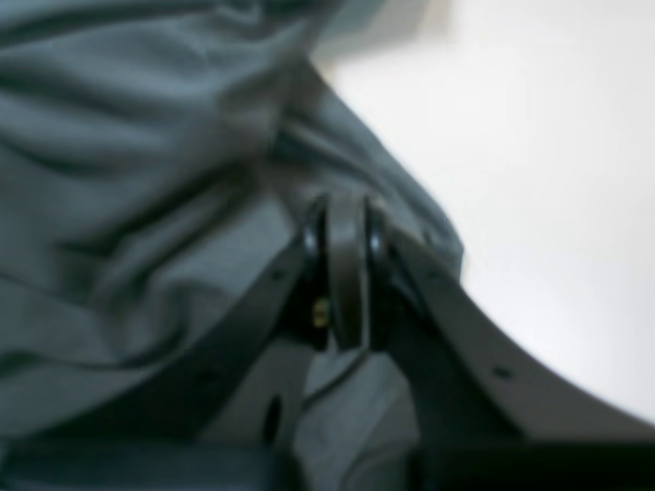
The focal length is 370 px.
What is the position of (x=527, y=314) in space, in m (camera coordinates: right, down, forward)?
(0.107, 0.037, 0.192)

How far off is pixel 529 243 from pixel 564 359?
0.225 feet

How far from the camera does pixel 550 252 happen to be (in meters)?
0.19

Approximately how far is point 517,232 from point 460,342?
0.494 feet

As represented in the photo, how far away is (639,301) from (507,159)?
11.2cm

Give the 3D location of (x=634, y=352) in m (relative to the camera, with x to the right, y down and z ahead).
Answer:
(0.175, 0.061, 0.197)

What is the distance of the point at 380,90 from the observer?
0.18 metres

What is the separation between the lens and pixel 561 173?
188 millimetres

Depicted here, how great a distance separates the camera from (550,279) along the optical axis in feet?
0.63

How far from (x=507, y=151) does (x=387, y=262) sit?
5.25 inches

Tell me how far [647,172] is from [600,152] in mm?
30

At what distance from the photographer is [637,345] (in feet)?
0.65

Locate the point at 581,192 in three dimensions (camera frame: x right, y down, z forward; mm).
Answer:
(136, -28, 189)

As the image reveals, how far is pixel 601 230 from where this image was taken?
191 millimetres

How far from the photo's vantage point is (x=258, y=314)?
0.240 feet

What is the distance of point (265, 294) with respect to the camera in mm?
79

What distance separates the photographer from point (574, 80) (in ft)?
0.60
